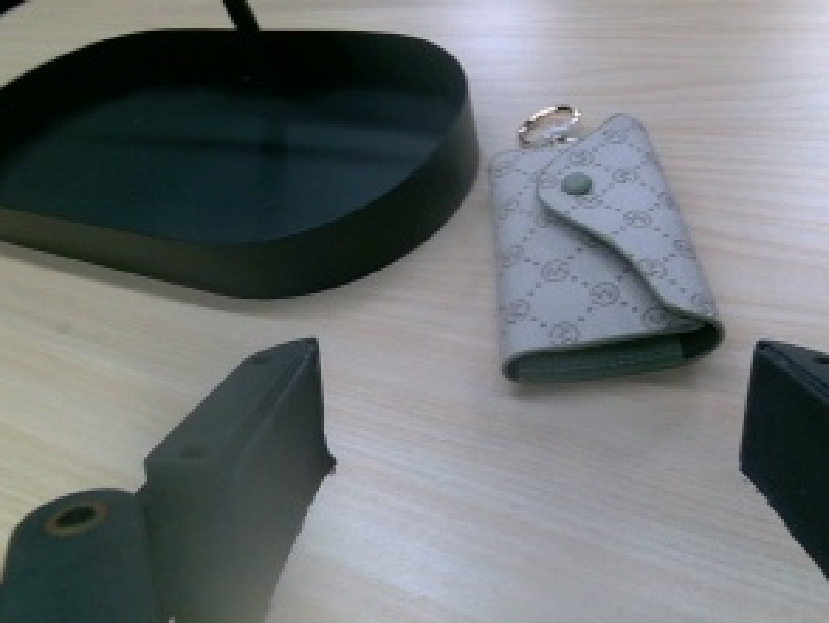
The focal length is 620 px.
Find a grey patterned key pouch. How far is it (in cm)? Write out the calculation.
Position in the image: (604, 294)
Edges: (501, 259), (688, 237)
Apparent size = sqrt((688 - 501)^2 + (259 - 237)^2) = 188 px
Actual size ≈ 6.0 cm
Distance from the camera = focal length * actual size / apparent size = 620 * 6.0 / 188 = 19.8 cm
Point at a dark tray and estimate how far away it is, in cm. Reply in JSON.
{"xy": [232, 162], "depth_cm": 30.6}
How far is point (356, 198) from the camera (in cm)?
26.7
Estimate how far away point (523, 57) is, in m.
0.326
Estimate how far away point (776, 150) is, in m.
0.244
